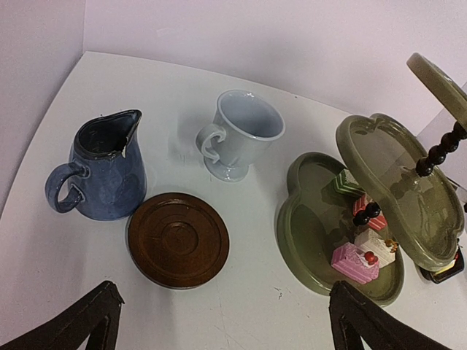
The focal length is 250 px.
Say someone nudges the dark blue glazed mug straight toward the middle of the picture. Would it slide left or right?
Right
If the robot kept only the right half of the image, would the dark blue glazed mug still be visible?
No
